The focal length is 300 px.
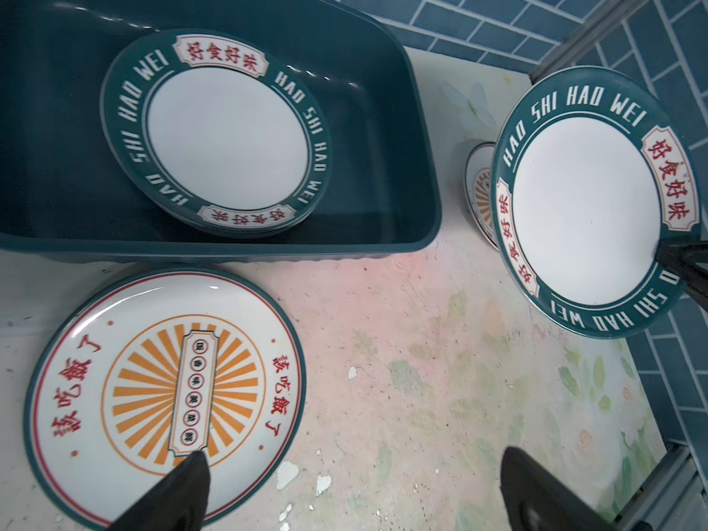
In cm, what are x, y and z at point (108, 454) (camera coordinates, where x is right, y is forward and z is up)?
(-17.4, 20.0, -12.4)

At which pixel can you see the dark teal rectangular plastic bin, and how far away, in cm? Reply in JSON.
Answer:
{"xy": [377, 115], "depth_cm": 38.8}

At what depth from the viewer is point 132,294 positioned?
0.741 feet

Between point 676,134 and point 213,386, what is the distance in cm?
39.9

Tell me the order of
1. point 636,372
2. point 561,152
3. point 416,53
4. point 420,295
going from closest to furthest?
point 561,152
point 420,295
point 416,53
point 636,372

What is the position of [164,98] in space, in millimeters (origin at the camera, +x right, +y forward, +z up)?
(-158, 259, 129)

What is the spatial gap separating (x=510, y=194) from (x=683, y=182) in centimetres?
14.1

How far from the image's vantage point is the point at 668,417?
0.550m

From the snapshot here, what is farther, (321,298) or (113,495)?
(321,298)

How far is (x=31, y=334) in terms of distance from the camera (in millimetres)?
205

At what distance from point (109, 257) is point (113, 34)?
8.73 inches

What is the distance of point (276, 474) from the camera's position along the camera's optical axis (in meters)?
0.242

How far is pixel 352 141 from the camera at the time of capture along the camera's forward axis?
1.220 ft

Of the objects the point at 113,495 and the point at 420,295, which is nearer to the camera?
the point at 113,495

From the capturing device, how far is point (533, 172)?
20.9 cm

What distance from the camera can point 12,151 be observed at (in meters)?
0.220

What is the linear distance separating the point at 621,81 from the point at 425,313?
0.798 ft

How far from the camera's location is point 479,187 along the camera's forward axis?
1.504 ft
